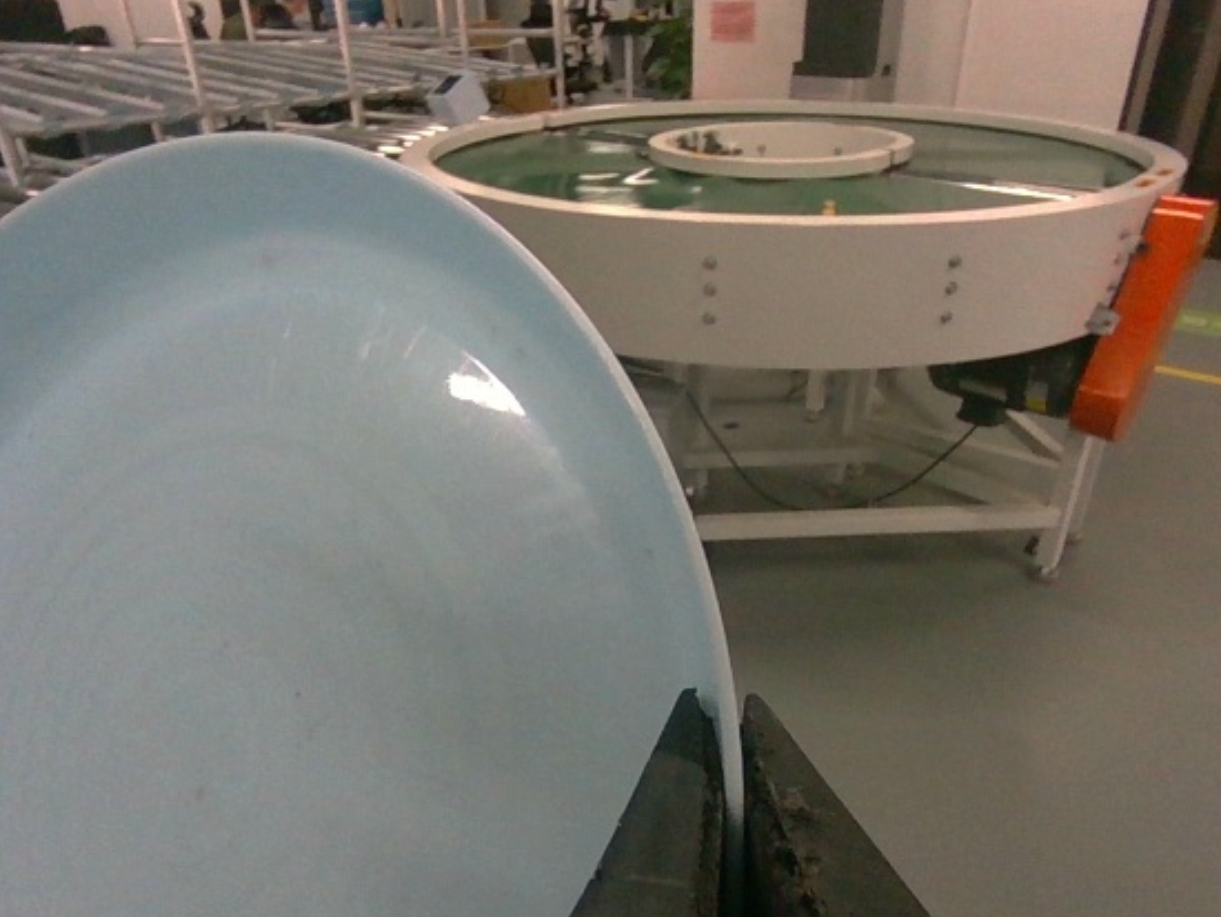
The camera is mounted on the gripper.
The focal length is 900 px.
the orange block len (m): 0.43
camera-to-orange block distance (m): 1.52
